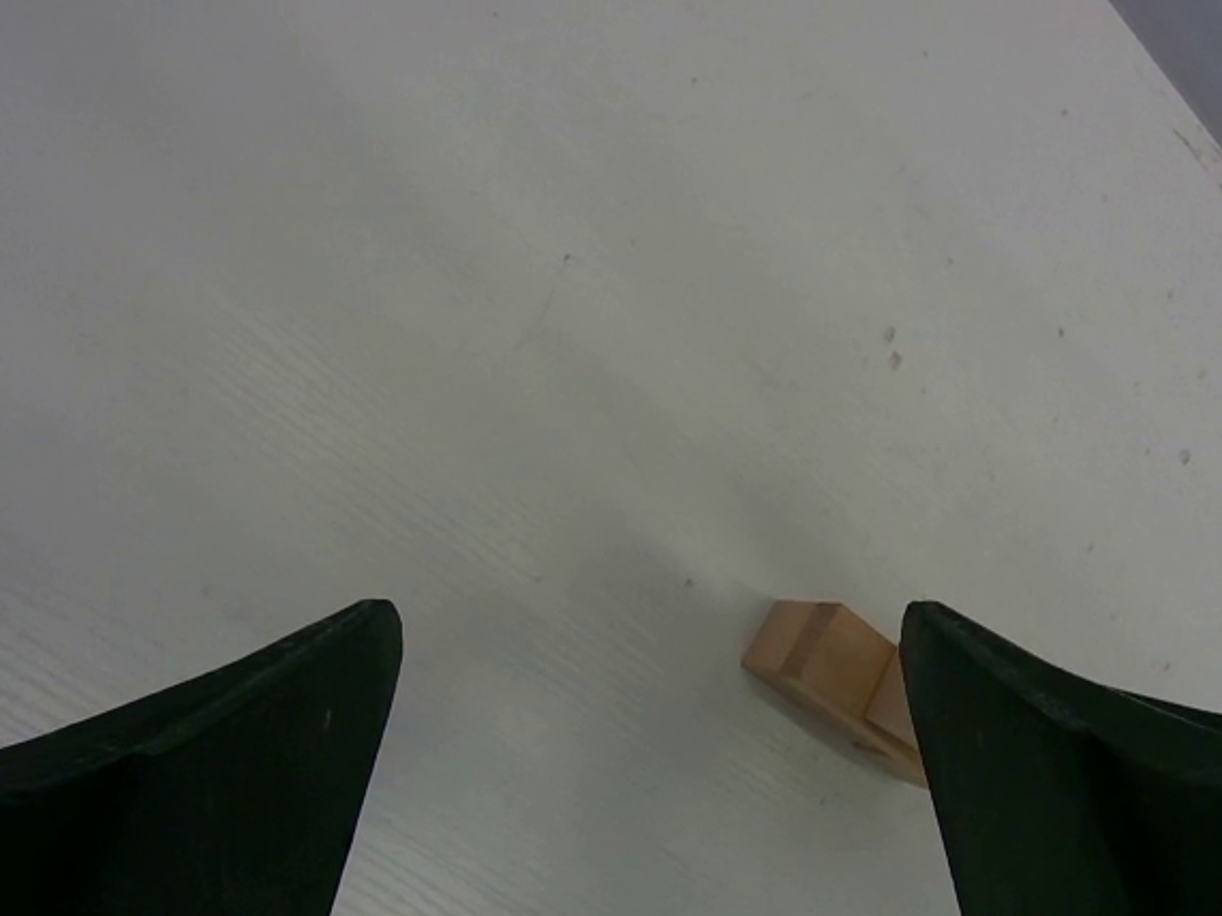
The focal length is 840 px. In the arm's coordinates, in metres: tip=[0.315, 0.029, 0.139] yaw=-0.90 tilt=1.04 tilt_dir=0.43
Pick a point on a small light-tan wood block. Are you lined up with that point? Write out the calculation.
Small light-tan wood block: pixel (814, 651)
Going straight down, the gripper lands at: (499, 651)
Error right in the picture ≈ 0.099 m
Error up in the picture ≈ 0.001 m
Picture right, in the arm's axes = (cos(yaw), sin(yaw)) = (cos(-0.90), sin(-0.90)) = (0.622, -0.783)
Picture up, in the arm's axes = (-sin(yaw), cos(yaw)) = (0.783, 0.622)
Move = error right × picture right + error up × picture up = 0.099 × (0.622, -0.783) + 0.001 × (0.783, 0.622) = (0.062, -0.077) m
Goal = tip + move = (0.315, 0.029) + (0.062, -0.077) = (0.377, -0.048) m
Distance to move = √(0.062² + (-0.077)²) = 0.099 m
Lined up (within 0.02 m)? 0.099 ≥ 0.02, so no
